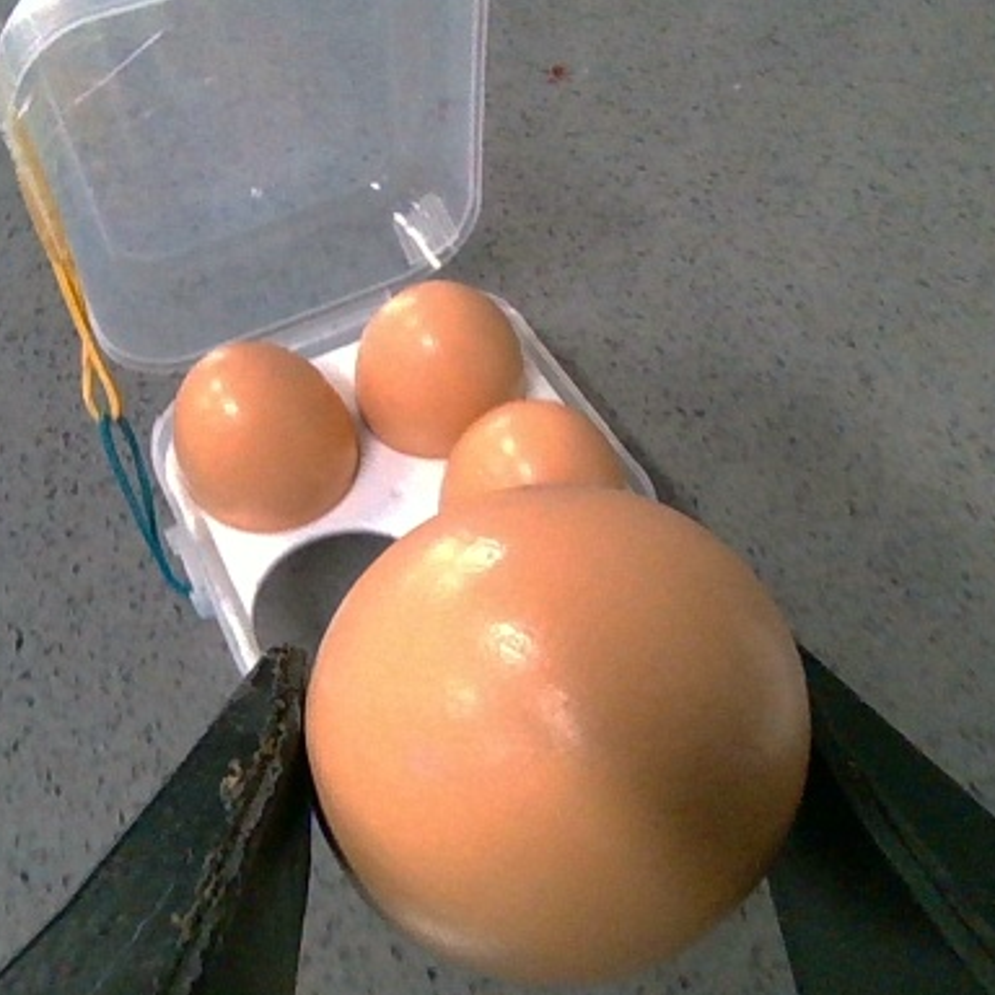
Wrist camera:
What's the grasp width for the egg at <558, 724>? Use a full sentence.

The width of the egg at <558, 724> is 3.9 centimeters.

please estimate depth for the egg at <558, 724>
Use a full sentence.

From where the picture was taken, the egg at <558, 724> is about 7.3 centimeters away.

